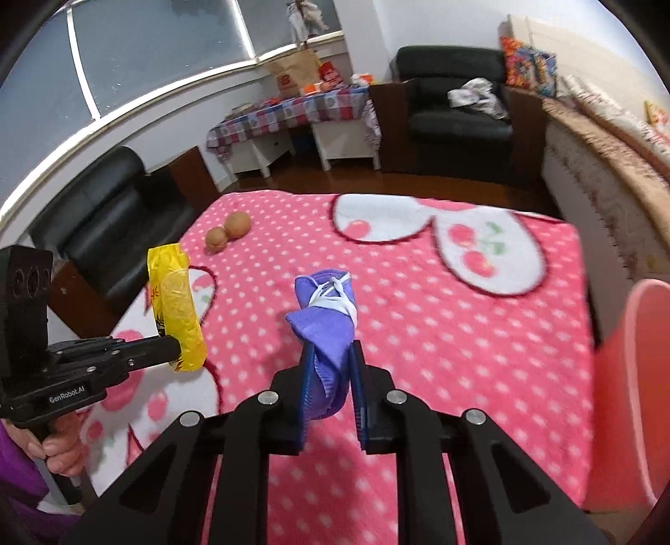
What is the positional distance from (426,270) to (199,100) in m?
2.17

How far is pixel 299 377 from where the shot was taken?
91 millimetres

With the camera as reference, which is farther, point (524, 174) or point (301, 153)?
point (301, 153)

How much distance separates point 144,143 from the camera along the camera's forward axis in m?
1.18

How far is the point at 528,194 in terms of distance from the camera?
1008 mm

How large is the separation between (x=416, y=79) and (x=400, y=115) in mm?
448

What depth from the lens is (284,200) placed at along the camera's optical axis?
1.116 feet

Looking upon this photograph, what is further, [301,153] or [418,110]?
[301,153]

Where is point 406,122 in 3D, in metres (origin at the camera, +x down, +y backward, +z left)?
(-0.823, -1.086, -0.373)

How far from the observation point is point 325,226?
0.29 m

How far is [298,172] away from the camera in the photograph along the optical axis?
1.71m

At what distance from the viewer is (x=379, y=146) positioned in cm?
126.0

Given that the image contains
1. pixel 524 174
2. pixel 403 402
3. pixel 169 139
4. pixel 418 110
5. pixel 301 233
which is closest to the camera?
pixel 403 402

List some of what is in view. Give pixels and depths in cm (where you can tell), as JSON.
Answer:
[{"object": "pink blanket", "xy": [440, 327], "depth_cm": 18.2}, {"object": "checked cloth", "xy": [289, 117], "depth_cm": 133.8}, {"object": "pink bin", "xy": [632, 377]}, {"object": "purple folded packet", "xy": [324, 318], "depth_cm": 13.8}]

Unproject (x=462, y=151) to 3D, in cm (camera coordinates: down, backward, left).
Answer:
(-67.6, -105.9, -65.7)

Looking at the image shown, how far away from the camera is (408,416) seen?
6.8 centimetres

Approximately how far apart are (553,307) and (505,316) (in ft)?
0.16
